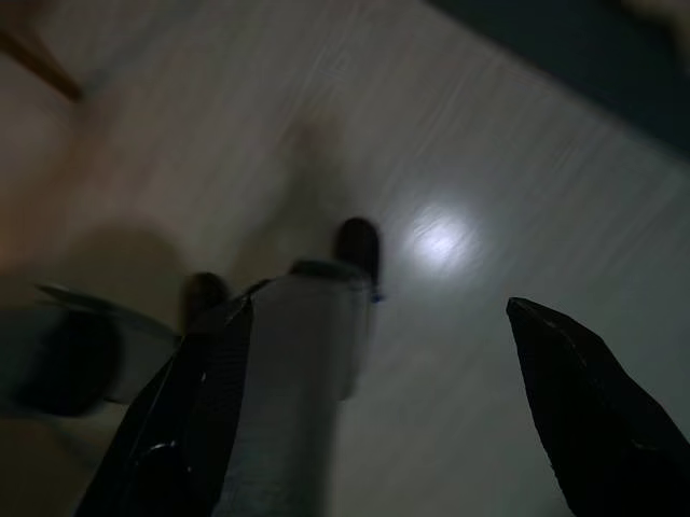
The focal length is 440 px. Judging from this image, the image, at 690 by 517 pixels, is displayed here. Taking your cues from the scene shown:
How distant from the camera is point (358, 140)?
59.3 cm

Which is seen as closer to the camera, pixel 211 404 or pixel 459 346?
pixel 211 404

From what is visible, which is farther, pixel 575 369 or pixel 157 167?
pixel 157 167

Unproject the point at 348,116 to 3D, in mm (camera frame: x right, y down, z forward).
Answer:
(5, -184, 591)

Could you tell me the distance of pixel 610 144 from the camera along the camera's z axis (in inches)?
21.46

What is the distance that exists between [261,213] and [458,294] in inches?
11.69

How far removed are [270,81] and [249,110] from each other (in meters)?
0.049

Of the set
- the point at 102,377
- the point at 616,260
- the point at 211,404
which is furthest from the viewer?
the point at 616,260

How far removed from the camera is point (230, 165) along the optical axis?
622 millimetres

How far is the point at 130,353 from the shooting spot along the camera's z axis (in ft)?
1.171

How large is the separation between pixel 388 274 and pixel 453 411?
0.686ft

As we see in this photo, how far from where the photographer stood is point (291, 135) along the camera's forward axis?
60.7cm

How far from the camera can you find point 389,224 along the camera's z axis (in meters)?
0.598

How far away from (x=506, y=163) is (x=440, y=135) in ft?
0.304

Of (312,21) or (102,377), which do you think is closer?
(102,377)

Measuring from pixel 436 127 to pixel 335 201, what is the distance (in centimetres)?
16.6

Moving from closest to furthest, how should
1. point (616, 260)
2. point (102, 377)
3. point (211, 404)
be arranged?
1. point (211, 404)
2. point (102, 377)
3. point (616, 260)

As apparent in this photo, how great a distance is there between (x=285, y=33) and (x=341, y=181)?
0.690 feet

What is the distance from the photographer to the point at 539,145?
1.830ft

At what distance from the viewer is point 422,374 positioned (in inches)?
23.87

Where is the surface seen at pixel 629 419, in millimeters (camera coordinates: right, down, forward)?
(44, 26, 68)

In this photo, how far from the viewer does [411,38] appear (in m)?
0.567

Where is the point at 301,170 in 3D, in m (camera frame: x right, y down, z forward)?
(-0.061, -0.115, 0.612)
